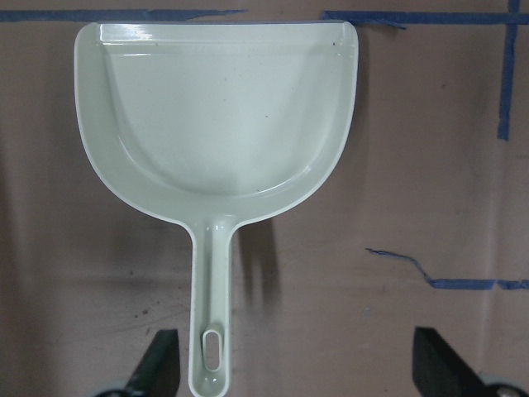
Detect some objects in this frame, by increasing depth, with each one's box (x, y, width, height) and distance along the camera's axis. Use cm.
1. blue tape strip: [322, 11, 207, 15]; 33.6 cm
2. blue tape strip: [497, 0, 23, 141]; 33.9 cm
3. blue tape strip: [0, 9, 245, 13]; 34.1 cm
4. white plastic dustpan: [75, 22, 283, 375]; 34.9 cm
5. blue tape strip: [366, 248, 163, 42]; 36.2 cm

